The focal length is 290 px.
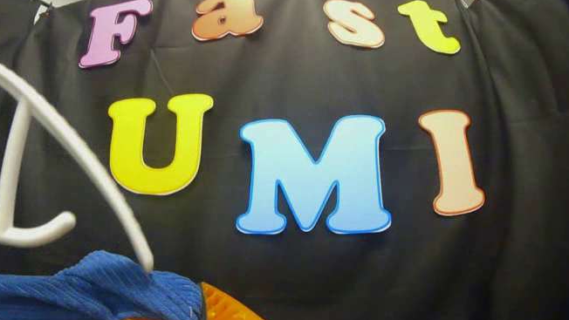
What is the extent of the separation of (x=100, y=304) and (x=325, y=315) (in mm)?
632

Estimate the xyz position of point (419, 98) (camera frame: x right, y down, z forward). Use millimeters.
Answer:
(402, -188, 720)

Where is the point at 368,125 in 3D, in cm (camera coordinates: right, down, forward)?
(22.2, -9.5, 69.4)

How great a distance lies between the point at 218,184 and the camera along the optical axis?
684 mm

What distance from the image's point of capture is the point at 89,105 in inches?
29.40

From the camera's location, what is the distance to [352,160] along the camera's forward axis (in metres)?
0.677

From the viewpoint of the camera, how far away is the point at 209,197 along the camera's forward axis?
673 millimetres

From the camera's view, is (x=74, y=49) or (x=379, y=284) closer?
(x=379, y=284)

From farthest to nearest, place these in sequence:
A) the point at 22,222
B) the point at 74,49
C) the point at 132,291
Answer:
1. the point at 74,49
2. the point at 22,222
3. the point at 132,291

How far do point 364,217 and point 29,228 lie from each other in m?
0.955

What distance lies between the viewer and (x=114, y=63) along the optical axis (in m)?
0.791

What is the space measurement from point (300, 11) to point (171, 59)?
47.2 centimetres

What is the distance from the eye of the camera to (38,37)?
75.9 cm

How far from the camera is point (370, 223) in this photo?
641mm

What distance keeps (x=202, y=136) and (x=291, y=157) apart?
25.3 centimetres

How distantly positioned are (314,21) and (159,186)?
75.0 centimetres

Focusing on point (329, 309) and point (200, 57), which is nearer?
point (329, 309)

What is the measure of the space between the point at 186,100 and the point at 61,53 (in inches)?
25.32

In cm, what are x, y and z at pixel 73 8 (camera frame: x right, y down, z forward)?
(-87.1, -81.3, 81.2)

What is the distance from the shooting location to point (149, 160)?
71.8cm

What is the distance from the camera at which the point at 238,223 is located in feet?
2.130

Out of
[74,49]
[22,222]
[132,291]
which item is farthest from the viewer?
[74,49]

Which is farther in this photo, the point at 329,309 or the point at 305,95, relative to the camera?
the point at 305,95
